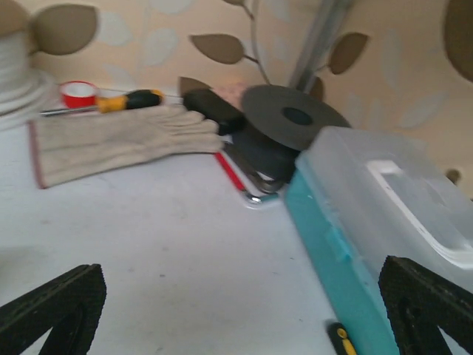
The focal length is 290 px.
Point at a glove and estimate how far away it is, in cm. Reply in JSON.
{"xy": [118, 144], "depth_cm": 38.5}
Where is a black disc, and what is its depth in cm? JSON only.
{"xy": [295, 118], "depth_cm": 47.6}
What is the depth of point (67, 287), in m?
0.08
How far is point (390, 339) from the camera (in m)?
0.24
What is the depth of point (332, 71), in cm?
55.4
